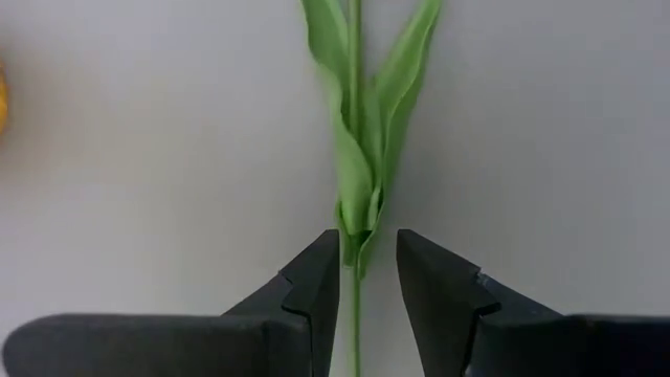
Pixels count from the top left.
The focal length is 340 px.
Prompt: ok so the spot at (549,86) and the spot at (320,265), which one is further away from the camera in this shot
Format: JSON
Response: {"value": "spot at (549,86)"}

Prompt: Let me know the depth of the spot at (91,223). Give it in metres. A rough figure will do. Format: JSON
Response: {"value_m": 0.13}

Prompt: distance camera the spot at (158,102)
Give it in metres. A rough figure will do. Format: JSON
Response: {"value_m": 0.13}

